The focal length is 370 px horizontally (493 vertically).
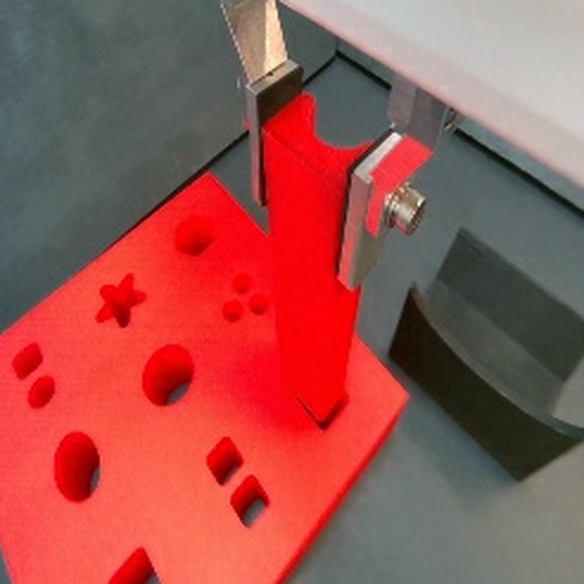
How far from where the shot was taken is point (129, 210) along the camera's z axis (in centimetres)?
36.6

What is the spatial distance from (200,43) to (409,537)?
39.7cm

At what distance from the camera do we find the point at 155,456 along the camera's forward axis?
0.232 metres

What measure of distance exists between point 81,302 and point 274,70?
223mm

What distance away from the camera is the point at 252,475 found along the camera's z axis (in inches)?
8.95

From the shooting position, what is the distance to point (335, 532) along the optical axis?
0.842 feet

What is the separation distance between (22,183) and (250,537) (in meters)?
0.293

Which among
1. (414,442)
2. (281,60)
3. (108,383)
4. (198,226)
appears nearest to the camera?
(281,60)

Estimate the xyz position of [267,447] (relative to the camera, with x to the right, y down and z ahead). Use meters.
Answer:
(-0.016, 0.074, 0.233)

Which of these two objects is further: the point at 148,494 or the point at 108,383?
the point at 108,383

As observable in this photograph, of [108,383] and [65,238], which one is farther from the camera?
[65,238]

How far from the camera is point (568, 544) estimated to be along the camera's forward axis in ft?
0.828

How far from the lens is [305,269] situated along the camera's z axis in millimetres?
160

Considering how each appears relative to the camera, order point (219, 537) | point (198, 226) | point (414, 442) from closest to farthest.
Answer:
point (219, 537) < point (414, 442) < point (198, 226)

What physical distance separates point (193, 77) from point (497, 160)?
0.339 m

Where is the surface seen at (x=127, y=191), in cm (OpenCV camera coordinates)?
(-16.2, -7.4, 36.3)

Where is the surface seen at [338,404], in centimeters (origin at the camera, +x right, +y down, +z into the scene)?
(3.2, 5.9, 25.9)

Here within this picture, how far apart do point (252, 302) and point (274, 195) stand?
5.60 inches

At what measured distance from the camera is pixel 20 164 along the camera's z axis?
1.037 feet

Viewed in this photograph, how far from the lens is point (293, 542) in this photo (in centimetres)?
21.0

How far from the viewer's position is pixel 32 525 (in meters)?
0.215

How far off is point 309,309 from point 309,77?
378 millimetres

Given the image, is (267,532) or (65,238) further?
(65,238)
